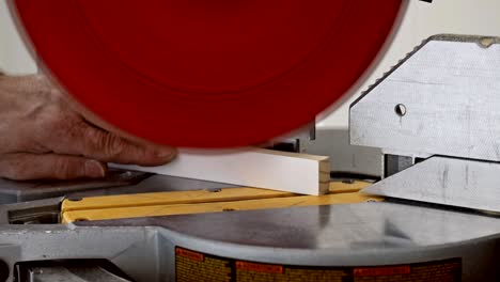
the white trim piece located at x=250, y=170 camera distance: 121.5 centimeters
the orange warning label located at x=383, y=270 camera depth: 103.2 centimeters
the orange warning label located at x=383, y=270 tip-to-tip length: 3.7 centimeters
